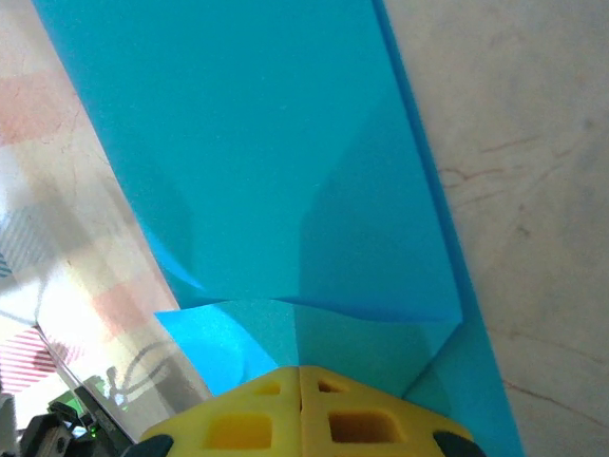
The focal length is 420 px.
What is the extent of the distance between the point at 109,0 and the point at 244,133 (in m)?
0.047

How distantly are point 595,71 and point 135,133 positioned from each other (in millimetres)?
97

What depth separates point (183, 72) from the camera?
79 millimetres

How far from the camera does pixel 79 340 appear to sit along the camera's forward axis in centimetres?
33.0

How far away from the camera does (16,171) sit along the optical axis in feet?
0.775

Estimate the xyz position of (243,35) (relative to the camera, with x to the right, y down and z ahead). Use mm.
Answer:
(-9, -29, 63)

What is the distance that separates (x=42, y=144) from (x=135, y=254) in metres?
0.075

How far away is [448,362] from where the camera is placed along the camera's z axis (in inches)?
2.41

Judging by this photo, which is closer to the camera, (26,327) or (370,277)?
(370,277)

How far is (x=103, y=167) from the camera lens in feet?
0.430

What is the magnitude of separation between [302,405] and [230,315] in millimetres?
39

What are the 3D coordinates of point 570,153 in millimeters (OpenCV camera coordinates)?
(26, -7, 41)

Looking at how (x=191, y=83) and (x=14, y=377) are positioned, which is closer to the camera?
(x=191, y=83)

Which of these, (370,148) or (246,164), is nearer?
(370,148)

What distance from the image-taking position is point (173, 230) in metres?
0.111

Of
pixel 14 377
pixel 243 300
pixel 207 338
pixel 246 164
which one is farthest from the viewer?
pixel 14 377

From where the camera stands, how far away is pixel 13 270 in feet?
1.640

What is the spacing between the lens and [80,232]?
186 millimetres

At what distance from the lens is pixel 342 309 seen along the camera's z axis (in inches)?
2.89

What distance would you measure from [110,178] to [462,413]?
0.119 m

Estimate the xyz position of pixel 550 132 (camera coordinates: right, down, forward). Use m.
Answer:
(0.024, -0.009, 0.041)

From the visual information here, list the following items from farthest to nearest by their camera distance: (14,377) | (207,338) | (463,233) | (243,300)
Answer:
1. (14,377)
2. (207,338)
3. (243,300)
4. (463,233)
